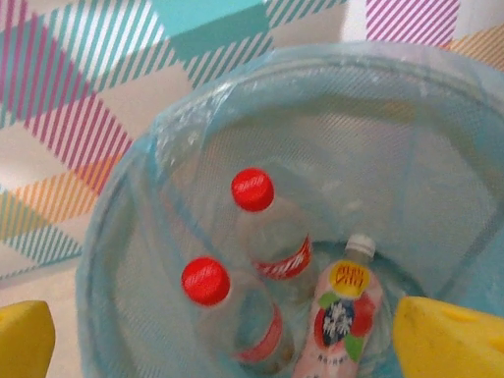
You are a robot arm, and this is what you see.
- What's the red cap at (205,281)'s width in centimetres? Tell me briefly.
- It measures about 3.0 cm.
- What distance separates the red cap at (205,281) from the white cap at (363,243) in centimetres? Tell me briefly.
- Looks like 25.1 cm.
- Camera-wise, the red cap at (205,281) or the white cap at (363,243), which is closer? Tell me briefly.
- It's the red cap.
